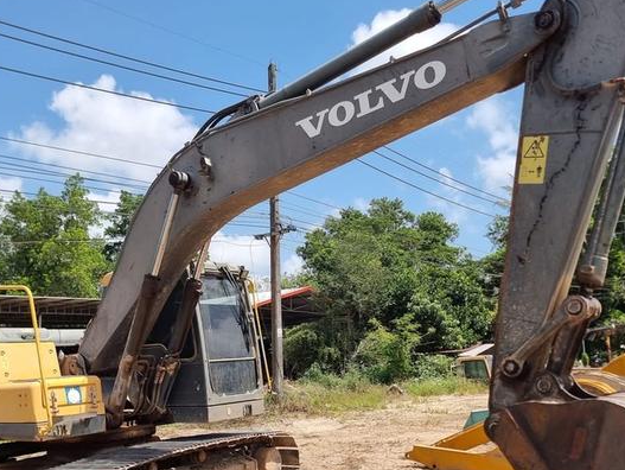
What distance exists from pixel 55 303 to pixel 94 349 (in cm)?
1306

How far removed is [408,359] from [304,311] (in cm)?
518

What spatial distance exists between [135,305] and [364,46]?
2.80 meters

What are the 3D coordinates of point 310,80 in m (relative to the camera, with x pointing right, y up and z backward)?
(-0.02, 1.14, -5.58)

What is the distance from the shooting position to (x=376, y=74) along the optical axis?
198 inches

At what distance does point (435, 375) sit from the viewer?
979 inches

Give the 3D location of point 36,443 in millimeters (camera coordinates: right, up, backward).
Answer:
(-2642, -1990, -7027)

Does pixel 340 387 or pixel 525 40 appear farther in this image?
pixel 340 387

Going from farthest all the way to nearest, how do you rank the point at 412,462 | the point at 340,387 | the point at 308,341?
the point at 308,341 → the point at 340,387 → the point at 412,462

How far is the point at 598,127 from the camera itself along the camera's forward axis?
431 centimetres

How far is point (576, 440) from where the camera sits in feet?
12.6

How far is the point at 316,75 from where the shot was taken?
18.2 feet

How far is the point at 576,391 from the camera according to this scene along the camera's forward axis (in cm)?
410

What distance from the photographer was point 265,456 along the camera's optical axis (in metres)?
8.17

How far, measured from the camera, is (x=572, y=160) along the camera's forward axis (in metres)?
4.34

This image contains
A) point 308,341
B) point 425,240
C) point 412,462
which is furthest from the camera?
point 425,240

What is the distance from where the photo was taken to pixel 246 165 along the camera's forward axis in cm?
564

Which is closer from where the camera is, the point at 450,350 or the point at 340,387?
the point at 340,387

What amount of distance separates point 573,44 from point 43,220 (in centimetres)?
3162

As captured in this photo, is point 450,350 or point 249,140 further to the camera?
point 450,350

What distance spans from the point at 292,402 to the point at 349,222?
28025mm

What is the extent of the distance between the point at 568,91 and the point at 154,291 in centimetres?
352

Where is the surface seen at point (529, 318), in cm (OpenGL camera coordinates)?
(122, -47, -423)
